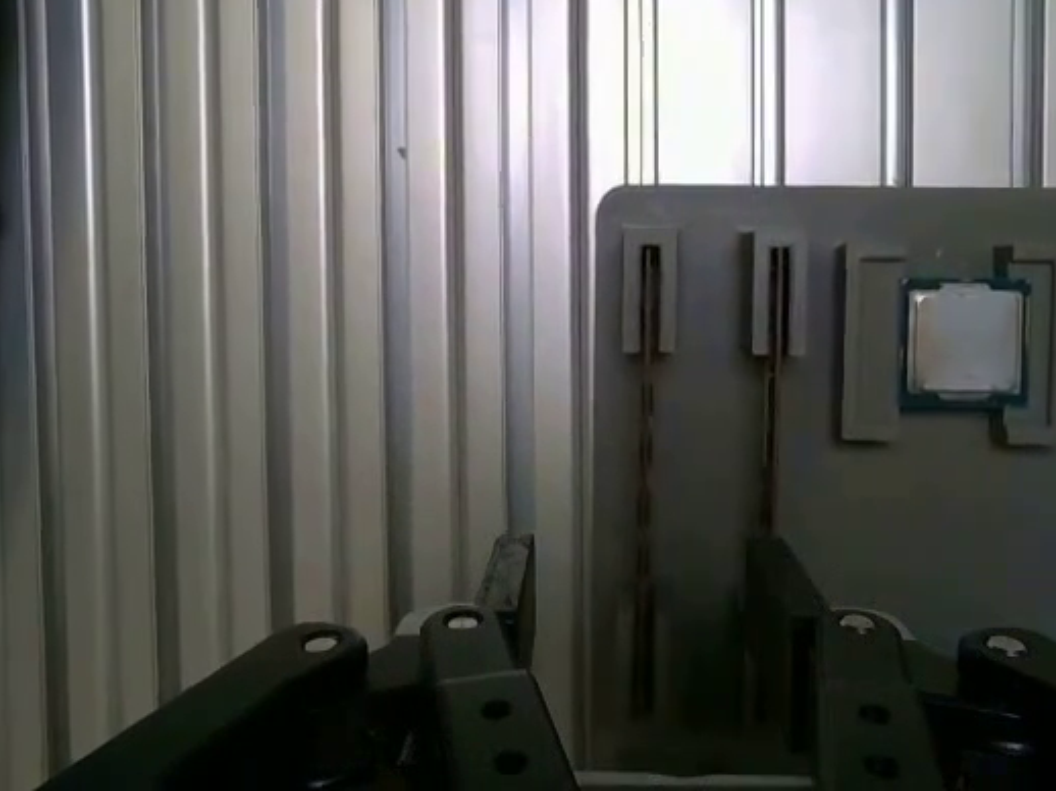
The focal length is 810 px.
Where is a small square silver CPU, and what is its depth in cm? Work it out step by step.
Location: (965, 327)
Endpoints: (906, 342), (1024, 342)
Size in the image = 1024 - 906 = 118 px
True size ≈ 3.3 cm
Depth = focal length × true size / size in the image = 810 × 3.3 / 118 = 22.7 cm
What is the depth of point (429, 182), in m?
0.253
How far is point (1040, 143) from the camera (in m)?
0.240
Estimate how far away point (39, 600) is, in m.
0.267
